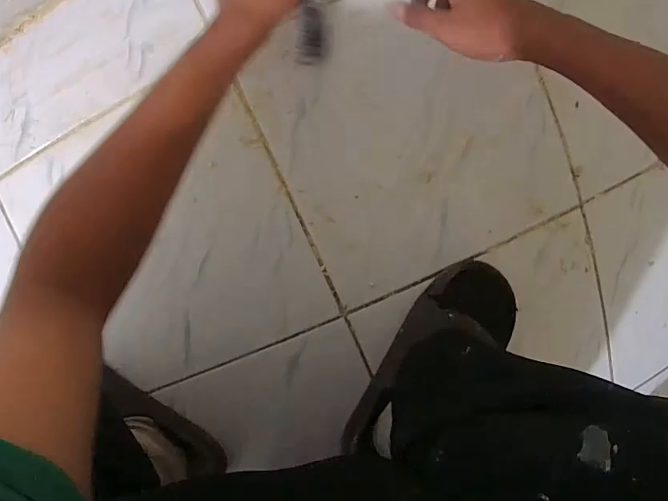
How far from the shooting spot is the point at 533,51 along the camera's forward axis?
0.288 metres

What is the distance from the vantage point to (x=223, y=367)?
522 millimetres

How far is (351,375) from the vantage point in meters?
0.527

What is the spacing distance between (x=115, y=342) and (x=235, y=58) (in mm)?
349

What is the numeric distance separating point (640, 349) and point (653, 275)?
0.344 feet

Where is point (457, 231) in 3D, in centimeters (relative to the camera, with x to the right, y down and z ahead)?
(13.0, -2.0, 50.4)

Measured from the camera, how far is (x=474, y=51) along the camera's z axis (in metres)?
0.306

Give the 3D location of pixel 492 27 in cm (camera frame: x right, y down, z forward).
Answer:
(11.2, -15.1, 30.1)

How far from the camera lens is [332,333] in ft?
1.708

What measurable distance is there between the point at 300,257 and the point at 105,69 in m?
0.279

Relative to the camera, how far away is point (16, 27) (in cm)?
40.2

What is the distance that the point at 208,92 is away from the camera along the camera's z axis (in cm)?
31.7

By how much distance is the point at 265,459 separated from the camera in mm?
540

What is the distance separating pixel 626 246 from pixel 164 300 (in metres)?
0.545

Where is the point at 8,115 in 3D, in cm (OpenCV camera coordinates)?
(-34.5, -14.6, 42.7)

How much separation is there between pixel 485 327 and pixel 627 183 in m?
0.250

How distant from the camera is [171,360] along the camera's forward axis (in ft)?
1.688

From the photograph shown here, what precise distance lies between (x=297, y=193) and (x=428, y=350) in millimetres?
210
